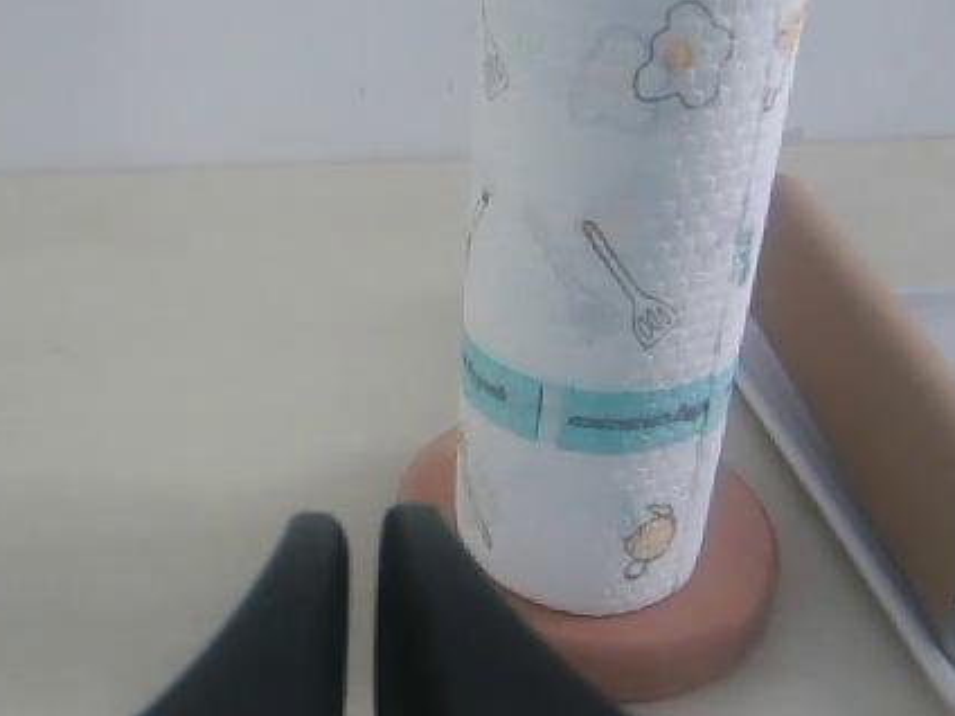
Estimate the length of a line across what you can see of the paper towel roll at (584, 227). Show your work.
Real size ≈ 7.0 cm
Edges: (472, 222), (762, 237)
Size in pixels = √((762 − 472)² + (237 − 222)²) = 290 px
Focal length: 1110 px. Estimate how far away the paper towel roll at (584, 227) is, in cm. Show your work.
Depth = focal length × real size ÷ size in pixels = 1110 × 7.0 ÷ 290 = 26.8 cm
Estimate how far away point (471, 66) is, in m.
0.657
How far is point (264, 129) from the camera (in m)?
0.666
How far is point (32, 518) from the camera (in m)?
0.408
